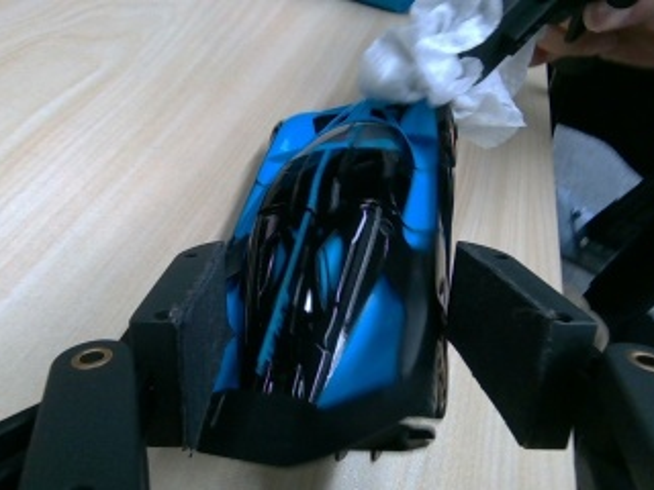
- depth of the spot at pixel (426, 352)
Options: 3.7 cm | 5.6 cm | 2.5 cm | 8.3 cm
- 8.3 cm
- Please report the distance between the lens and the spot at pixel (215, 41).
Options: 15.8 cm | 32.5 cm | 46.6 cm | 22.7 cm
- 22.7 cm
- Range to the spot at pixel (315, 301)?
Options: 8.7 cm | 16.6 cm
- 8.7 cm
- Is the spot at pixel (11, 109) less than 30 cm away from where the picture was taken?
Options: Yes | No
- Yes
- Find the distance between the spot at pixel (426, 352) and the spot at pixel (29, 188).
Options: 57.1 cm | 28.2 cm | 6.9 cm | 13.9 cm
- 13.9 cm
